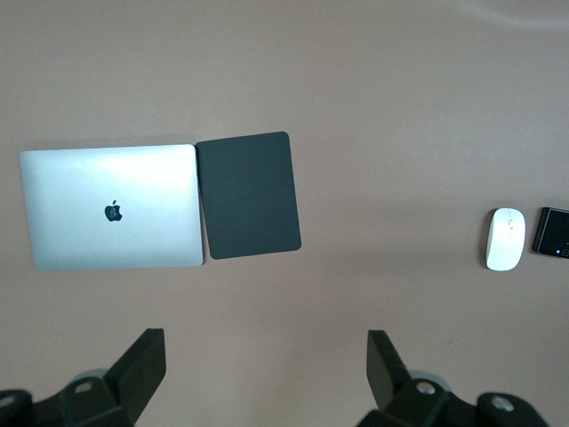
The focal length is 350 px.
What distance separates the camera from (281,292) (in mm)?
627

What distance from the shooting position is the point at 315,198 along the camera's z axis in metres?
0.605

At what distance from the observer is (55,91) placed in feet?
1.900

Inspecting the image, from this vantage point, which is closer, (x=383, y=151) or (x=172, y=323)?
(x=383, y=151)

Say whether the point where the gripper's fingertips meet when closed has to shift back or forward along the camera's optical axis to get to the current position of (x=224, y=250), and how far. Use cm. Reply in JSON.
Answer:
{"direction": "forward", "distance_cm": 45.0}

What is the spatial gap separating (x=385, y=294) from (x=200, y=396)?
0.400 metres

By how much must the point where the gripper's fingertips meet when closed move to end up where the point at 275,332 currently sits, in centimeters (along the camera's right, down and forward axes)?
(-1.2, 15.0, 47.3)

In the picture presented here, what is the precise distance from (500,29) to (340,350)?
24.47 inches

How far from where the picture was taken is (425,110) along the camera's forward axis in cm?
58.7

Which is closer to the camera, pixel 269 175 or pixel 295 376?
pixel 269 175

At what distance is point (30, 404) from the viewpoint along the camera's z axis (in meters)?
0.101

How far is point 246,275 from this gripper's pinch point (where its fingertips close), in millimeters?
464

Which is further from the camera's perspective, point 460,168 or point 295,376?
point 295,376

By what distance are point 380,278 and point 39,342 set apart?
0.644 metres

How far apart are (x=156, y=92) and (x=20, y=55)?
23.3cm

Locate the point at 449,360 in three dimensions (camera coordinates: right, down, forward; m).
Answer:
(0.307, 0.271, 0.647)

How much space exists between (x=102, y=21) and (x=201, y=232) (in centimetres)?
38.5

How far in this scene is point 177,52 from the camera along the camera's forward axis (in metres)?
0.572

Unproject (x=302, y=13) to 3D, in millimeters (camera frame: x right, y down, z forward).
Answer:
(25, -337, 566)

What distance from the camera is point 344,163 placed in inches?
23.52

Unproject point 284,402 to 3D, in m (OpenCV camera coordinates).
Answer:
(-0.005, 0.354, 0.656)

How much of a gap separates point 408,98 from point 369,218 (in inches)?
8.47

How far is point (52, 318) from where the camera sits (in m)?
0.631

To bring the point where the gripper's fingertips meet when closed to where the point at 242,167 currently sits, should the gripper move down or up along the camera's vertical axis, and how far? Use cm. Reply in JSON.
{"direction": "up", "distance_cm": 14.8}

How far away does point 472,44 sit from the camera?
57.4 cm
